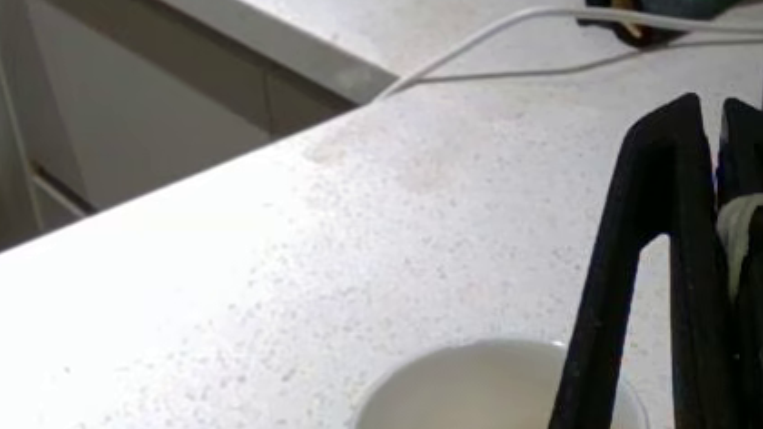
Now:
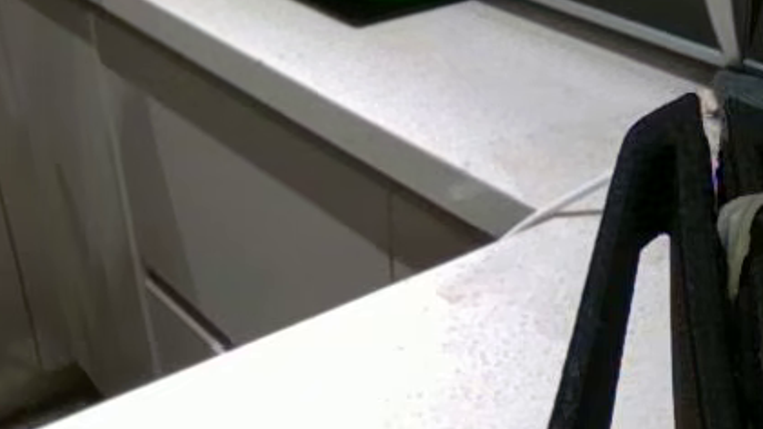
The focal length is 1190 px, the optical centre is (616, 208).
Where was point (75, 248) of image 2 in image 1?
out of view
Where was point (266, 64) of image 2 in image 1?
out of view
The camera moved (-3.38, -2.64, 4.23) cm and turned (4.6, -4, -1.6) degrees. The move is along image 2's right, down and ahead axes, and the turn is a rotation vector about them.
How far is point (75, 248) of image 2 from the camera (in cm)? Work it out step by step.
Match in image 1: out of view, so can't triangulate
Depth: about 164.5 cm
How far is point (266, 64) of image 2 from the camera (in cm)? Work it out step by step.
Match in image 1: out of view, so can't triangulate
Depth: about 97.4 cm
